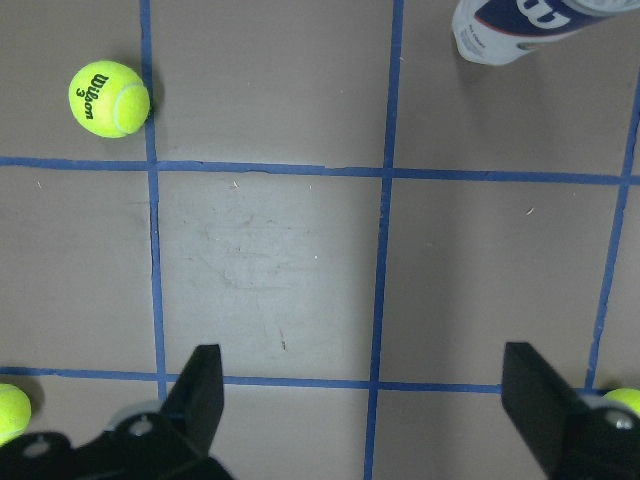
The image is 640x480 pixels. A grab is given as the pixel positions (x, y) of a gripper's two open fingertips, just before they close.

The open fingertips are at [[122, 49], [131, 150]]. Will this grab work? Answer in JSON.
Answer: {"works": true}

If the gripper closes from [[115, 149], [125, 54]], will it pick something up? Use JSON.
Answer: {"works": true}

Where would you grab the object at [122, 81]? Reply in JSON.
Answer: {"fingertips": [[111, 149], [116, 50]]}

